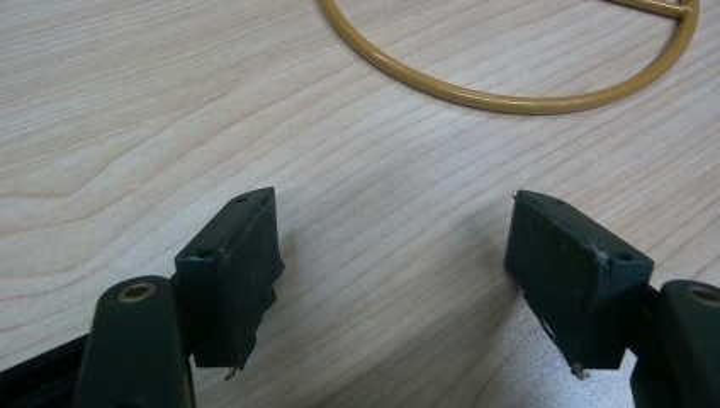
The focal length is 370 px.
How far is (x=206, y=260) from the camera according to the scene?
0.222 ft

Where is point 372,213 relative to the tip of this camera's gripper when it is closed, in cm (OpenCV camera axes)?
(-0.4, -0.4, 3.7)

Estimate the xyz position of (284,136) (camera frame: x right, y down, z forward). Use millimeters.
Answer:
(-34, -30, 164)

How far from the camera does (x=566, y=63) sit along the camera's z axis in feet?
0.602

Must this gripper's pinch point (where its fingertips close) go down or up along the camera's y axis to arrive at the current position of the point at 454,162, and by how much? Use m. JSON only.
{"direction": "up", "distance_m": 0.026}

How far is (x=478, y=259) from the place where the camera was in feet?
0.472

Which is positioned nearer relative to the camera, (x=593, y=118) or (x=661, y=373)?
(x=661, y=373)

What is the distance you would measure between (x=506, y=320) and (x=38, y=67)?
0.241 m

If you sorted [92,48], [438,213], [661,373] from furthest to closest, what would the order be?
1. [92,48]
2. [438,213]
3. [661,373]

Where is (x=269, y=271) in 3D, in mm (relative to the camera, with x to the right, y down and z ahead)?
(-24, 18, 97)

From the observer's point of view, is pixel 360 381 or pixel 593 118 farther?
pixel 593 118

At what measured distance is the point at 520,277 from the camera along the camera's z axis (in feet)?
0.336

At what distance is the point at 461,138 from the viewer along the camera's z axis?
6.52 inches

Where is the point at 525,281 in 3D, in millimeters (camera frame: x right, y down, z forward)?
(44, 21, 98)

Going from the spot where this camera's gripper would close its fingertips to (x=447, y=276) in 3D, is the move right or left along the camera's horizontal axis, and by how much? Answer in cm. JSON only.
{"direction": "right", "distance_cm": 2.4}

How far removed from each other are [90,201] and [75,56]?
0.084m

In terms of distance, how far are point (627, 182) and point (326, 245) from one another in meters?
0.132

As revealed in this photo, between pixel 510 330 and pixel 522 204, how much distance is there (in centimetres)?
5.8

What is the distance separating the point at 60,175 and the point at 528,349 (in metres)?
0.200

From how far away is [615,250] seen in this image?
71 mm

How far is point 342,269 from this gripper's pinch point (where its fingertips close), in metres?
0.037

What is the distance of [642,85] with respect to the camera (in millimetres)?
175

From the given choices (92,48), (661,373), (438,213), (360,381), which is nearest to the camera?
(661,373)

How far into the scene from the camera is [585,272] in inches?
2.92

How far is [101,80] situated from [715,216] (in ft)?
0.926

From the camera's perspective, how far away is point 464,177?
0.158 m

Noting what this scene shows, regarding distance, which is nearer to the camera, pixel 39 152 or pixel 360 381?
pixel 360 381
